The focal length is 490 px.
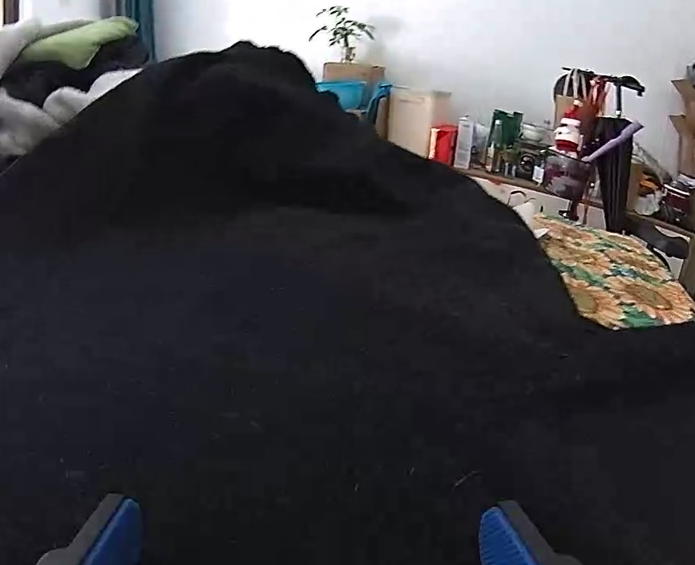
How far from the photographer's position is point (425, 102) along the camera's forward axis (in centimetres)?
224.2

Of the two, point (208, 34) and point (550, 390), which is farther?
point (208, 34)

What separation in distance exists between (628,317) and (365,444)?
0.779 feet

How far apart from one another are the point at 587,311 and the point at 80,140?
39.4 centimetres

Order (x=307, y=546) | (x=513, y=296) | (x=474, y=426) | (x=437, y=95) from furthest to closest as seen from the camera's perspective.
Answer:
(x=437, y=95) > (x=513, y=296) > (x=474, y=426) > (x=307, y=546)

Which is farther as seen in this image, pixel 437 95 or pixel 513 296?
pixel 437 95

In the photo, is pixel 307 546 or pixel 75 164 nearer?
pixel 307 546

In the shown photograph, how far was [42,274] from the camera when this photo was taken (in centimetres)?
24.8

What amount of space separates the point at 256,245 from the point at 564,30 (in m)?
2.559

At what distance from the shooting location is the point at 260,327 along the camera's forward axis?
0.211 m

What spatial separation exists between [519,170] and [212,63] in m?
2.052

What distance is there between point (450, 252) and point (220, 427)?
20.6 centimetres

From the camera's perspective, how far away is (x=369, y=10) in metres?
2.411

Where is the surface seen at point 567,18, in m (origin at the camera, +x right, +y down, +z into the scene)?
(1.143, -1.409, 2.123)

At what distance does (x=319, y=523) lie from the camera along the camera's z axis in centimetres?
12.0

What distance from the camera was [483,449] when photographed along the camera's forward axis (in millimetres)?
152

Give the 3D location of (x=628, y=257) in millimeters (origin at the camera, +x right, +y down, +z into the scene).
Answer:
(274, -34, 427)

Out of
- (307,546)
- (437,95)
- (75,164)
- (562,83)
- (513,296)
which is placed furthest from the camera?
(437,95)

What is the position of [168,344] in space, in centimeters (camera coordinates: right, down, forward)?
(-7.3, 2.4, 19.3)

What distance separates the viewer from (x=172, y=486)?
0.126m

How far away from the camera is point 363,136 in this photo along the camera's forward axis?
1.457 ft

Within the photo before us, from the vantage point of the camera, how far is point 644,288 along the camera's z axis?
351 mm

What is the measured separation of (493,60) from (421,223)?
7.794 feet
